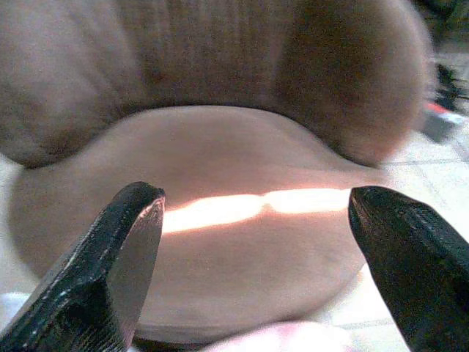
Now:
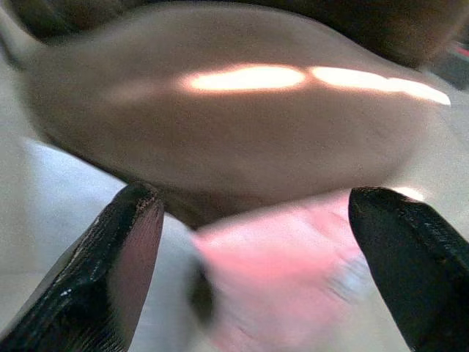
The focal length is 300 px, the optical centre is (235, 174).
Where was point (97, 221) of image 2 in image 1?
on the gripper
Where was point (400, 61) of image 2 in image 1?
[357, 163]
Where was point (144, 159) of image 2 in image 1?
hidden
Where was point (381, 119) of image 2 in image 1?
[333, 241]
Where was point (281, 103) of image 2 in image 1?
[239, 237]
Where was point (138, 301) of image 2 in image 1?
on the gripper
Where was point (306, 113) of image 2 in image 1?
[262, 246]
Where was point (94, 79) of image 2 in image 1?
[68, 218]
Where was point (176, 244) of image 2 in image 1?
out of view
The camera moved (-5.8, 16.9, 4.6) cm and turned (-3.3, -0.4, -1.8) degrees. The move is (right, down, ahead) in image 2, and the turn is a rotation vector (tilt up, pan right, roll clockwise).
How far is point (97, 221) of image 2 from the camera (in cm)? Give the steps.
Match in image 1: it moves with the camera, so can't triangulate
Estimated depth ≈ 7.3 cm
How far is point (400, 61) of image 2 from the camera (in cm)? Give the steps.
Match in image 1: (357, 163)
Lens distortion: small
Without the rotation = (357, 163) rotated by (3.3, 0.4, 1.8) degrees = (360, 149)
Shift in y = 149 - 61 = 88 px
Pixels from centre = 149 - 174 = -25 px
Depth = (focal length · move down - pixels from centre · move ahead) / shift = (300 · 16.9 - (-25) · 4.6) / 88 = (5070 - (-115)) / 88 = 5185 / 88 = 58.9 cm
